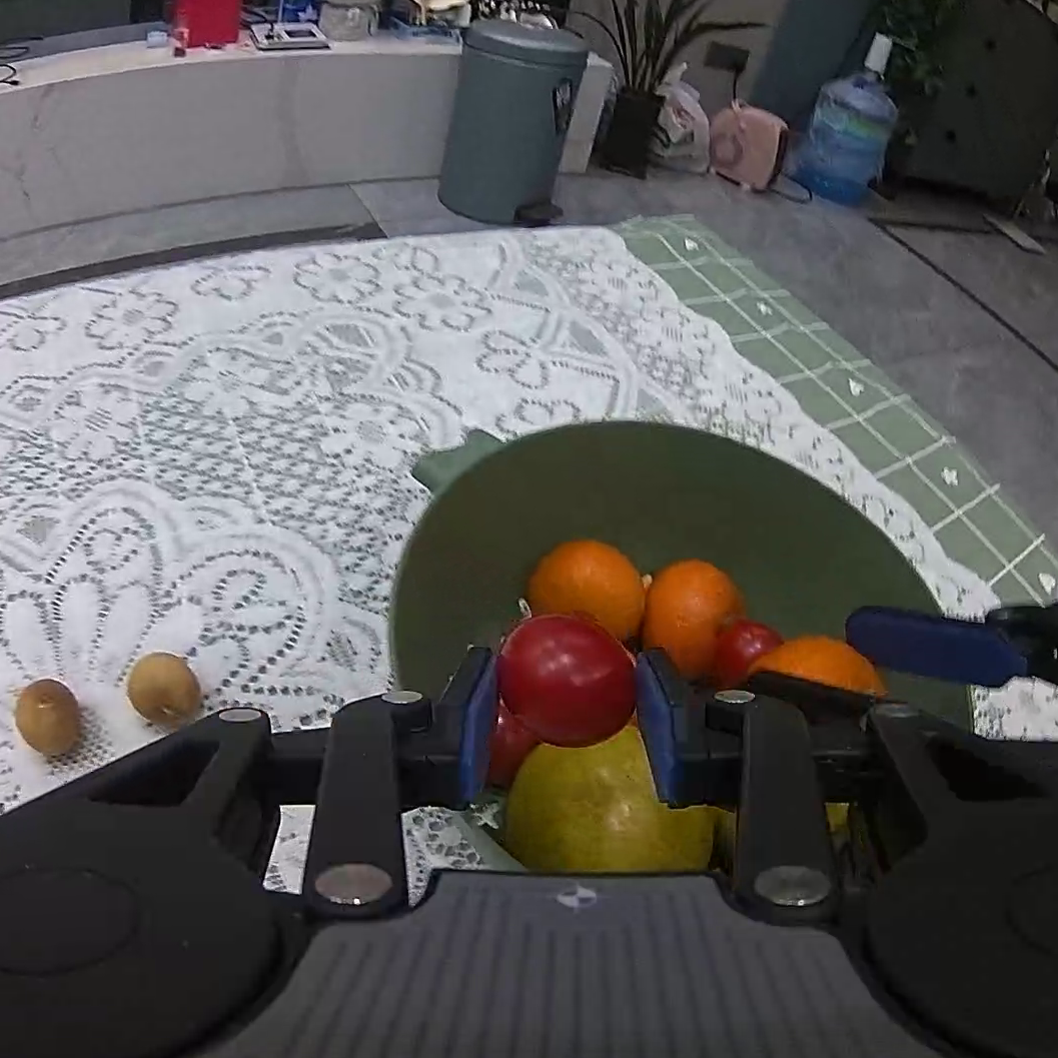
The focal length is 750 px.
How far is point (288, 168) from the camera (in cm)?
136.9
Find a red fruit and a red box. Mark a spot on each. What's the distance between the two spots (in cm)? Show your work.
Red fruit: pixel (563, 672), depth ~ 14.3 cm
Red box: pixel (207, 12), depth ~ 112.4 cm
Gap across the image ~ 121.8 cm
Depth gap = 112.4 - 14.3 = 98.1 cm
Total distance = sqrt(gap across the image**2 + depth gap**2) = sqrt(121.8**2 + 98.1**2) = 156.4 cm
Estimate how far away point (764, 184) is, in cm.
199.4
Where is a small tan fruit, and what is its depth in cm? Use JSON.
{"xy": [162, 686], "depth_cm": 22.6}
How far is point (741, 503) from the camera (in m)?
0.30
